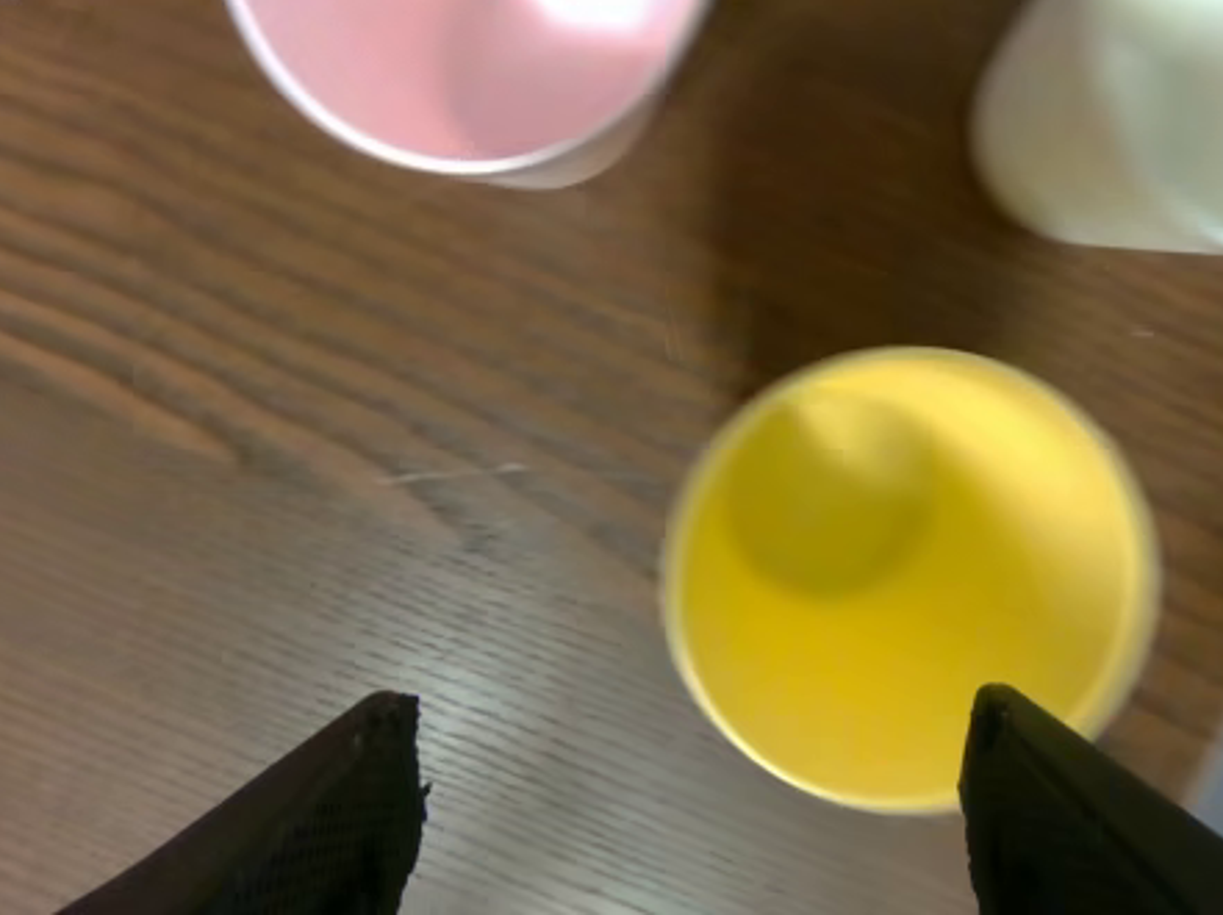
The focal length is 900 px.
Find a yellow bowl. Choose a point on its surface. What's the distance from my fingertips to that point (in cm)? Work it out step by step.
Where the fingertips would meet: at (662, 735), depth ≈ 9.5 cm
Yellow bowl: at (908, 539), depth ≈ 22.0 cm
Ahead = object depth - fingertip depth = 22.0 - 9.5 = 12.5 cm
Right of the fingertips ≈ 5.9 cm
Down from the fingertips ≈ -0.4 cm
Straight-line distance = sqrt(ahead^2 + right^2 + down^2) = sqrt(12.5^2 + 5.9^2 + (-0.4)^2) = 13.8 cm
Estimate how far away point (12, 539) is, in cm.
22.9
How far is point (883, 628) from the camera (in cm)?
20.5
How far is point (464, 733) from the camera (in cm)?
23.3
